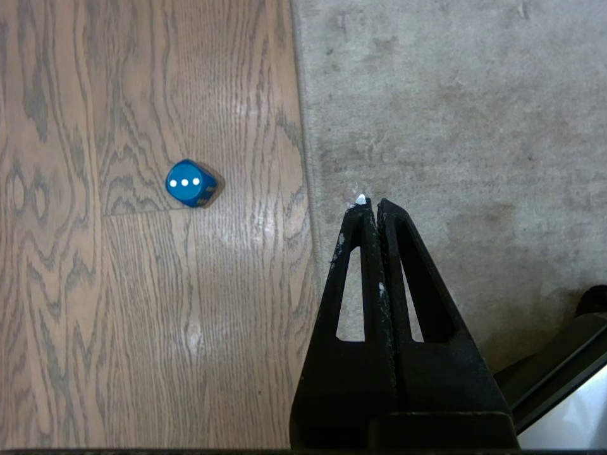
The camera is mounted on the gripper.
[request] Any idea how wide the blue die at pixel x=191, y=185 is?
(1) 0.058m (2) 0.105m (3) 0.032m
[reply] (1) 0.058m
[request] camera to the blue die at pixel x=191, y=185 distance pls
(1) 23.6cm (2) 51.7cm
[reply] (2) 51.7cm
